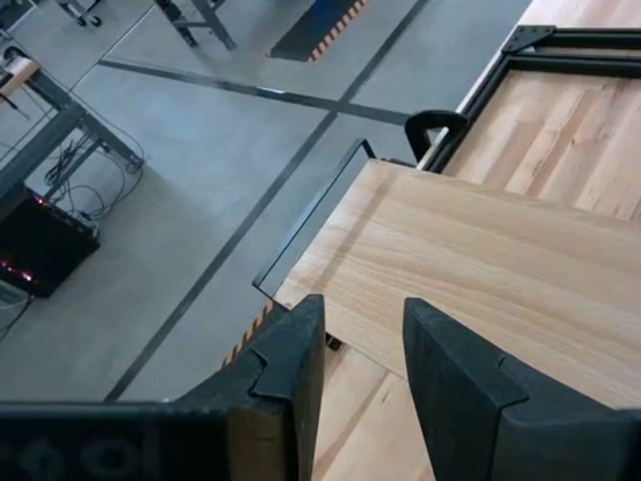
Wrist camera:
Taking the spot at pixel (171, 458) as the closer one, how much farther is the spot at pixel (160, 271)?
2.22m farther.
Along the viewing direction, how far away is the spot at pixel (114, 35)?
That's 4.56m.
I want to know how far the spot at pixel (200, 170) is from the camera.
Somewhere near 2.62m.
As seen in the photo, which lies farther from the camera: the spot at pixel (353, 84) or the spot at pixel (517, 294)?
It would be the spot at pixel (353, 84).
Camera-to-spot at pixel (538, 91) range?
Depth: 0.63m.
